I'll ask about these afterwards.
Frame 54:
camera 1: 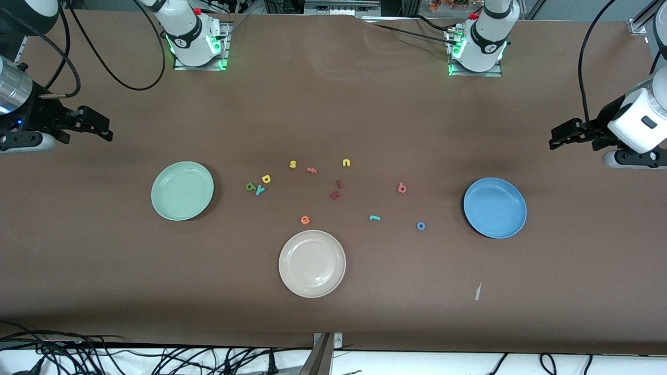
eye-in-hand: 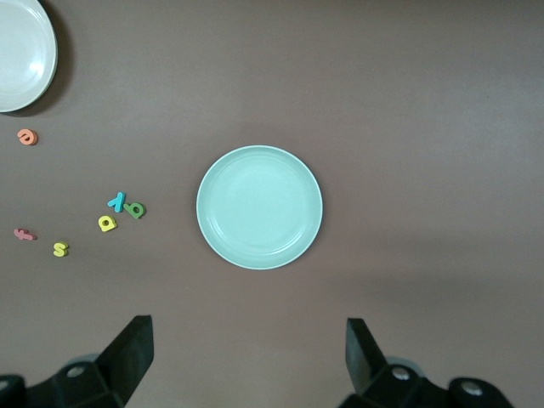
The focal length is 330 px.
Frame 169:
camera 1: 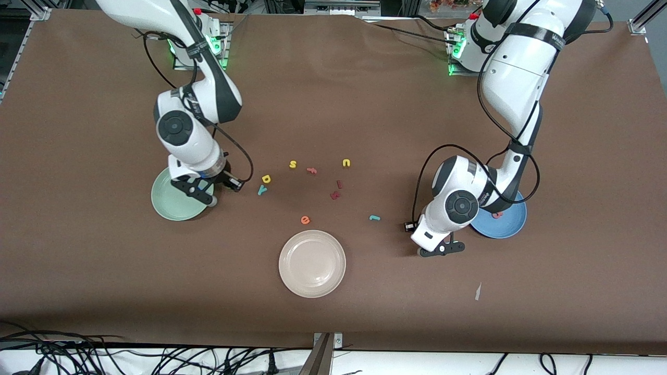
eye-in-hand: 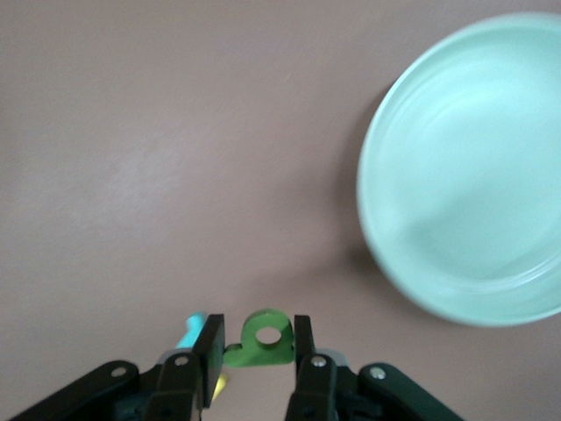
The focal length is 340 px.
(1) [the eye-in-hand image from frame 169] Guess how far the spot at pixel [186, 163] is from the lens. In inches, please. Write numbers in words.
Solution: ten inches
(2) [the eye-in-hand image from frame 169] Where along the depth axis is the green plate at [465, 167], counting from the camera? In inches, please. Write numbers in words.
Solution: nine inches
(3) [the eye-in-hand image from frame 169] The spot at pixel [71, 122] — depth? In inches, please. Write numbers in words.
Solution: ten inches
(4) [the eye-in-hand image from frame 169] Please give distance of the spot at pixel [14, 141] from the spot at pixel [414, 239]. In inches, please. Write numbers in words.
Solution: twelve inches
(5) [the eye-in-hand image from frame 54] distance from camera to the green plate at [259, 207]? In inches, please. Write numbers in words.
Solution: twenty-one inches
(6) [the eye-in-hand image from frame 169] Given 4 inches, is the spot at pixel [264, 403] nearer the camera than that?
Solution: nope
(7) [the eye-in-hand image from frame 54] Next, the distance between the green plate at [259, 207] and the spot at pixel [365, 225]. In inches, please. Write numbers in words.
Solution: seven inches
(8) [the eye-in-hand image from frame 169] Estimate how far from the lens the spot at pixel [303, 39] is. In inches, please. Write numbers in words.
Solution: nine inches
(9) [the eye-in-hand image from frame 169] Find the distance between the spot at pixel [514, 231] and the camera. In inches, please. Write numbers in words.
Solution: ten inches
